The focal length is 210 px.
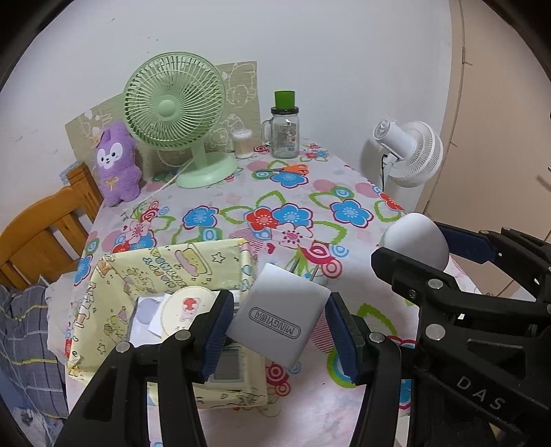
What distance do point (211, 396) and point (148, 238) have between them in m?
0.338

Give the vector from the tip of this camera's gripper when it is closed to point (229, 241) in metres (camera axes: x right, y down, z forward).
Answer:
(-0.048, -0.033, 0.079)

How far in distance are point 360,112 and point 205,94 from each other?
620 millimetres

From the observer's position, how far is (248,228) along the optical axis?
36.0cm

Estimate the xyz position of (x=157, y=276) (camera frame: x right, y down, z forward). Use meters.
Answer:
(-0.143, 0.043, 0.222)

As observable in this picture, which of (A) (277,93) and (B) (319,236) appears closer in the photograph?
(B) (319,236)

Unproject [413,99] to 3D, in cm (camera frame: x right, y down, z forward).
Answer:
(63.3, -65.7, 66.5)

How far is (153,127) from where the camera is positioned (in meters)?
0.311

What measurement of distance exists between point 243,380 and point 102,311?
18.1 centimetres

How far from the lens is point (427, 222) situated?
0.112 metres

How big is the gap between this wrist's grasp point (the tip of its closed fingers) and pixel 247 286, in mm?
47

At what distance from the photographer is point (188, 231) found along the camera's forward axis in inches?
14.10

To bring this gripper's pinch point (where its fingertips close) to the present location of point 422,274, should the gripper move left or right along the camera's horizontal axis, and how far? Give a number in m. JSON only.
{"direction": "right", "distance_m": 0.067}

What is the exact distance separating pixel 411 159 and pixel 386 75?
0.363 metres

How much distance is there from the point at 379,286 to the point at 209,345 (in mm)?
260

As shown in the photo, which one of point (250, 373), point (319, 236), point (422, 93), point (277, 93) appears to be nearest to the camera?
point (250, 373)

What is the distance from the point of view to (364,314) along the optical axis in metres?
0.243

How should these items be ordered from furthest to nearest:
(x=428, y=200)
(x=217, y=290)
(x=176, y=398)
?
(x=428, y=200) > (x=217, y=290) > (x=176, y=398)

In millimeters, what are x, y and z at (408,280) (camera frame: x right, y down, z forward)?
(61, 19, 84)

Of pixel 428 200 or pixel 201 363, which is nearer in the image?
pixel 201 363

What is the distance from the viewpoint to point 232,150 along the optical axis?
60.7cm

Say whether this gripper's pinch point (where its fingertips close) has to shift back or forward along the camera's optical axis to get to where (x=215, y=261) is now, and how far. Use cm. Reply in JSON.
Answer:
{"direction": "forward", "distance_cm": 8.8}

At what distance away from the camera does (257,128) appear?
0.588 metres

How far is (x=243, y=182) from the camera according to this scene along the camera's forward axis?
0.468m

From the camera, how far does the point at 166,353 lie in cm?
6.2

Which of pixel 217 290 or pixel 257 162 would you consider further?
pixel 257 162

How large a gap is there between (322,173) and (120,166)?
51.5 cm
